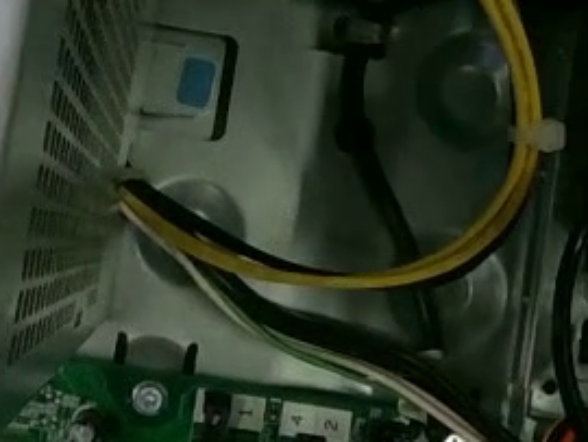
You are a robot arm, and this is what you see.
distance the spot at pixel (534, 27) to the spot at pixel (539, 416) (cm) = 9.7
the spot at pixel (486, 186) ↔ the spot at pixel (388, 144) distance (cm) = 2.7
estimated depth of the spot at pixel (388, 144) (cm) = 22.3
